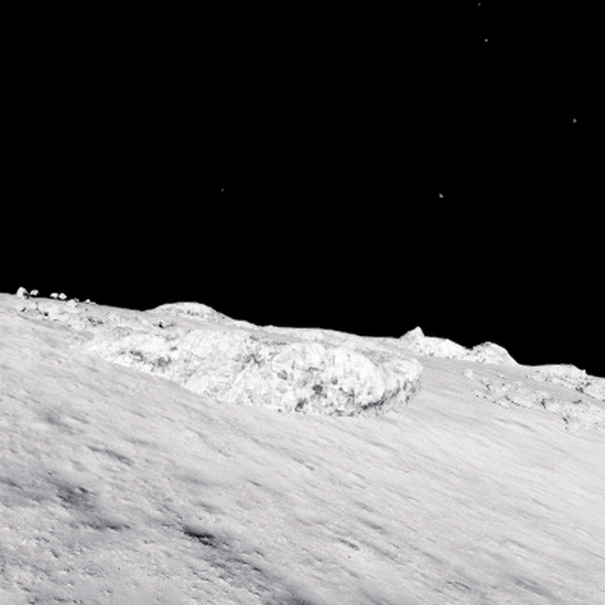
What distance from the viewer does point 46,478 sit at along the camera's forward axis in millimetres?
9257

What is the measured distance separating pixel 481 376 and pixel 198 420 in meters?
23.5

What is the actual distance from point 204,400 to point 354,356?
5.65m

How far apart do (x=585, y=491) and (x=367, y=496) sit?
1037 cm

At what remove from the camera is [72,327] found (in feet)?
72.7

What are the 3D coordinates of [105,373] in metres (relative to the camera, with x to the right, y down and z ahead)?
(-6.59, 2.31, 17.45)

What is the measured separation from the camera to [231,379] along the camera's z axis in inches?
711

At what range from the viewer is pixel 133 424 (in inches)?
526

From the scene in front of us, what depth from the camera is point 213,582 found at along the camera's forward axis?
735 centimetres

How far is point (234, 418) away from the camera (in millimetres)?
16213

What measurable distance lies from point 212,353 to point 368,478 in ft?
24.6

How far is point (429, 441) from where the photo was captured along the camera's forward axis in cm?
1898

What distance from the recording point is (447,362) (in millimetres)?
36377

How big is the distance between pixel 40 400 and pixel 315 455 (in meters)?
7.50

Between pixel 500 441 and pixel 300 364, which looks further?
pixel 500 441

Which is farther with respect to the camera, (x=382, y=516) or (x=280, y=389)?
(x=280, y=389)

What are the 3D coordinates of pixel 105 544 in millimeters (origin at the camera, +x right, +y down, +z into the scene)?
(-2725, 3361, 7543)

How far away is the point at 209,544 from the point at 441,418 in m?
15.6

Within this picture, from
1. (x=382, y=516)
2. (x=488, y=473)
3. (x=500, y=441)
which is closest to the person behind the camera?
(x=382, y=516)

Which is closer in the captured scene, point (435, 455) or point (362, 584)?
point (362, 584)

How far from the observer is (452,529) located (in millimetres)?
12240

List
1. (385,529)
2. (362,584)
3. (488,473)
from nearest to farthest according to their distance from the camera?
(362,584) → (385,529) → (488,473)

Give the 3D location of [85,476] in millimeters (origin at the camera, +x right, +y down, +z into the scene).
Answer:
(-3935, 3143, 9739)
